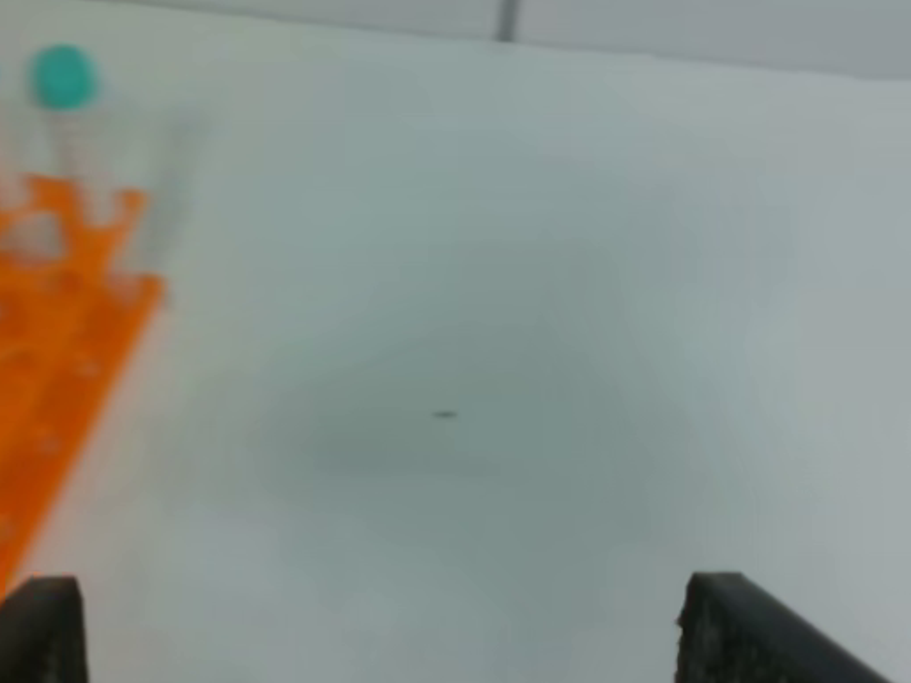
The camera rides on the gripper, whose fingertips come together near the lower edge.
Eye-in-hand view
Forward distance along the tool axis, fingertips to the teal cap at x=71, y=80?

About 9.9 inches

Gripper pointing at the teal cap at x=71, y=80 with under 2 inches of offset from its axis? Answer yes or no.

No

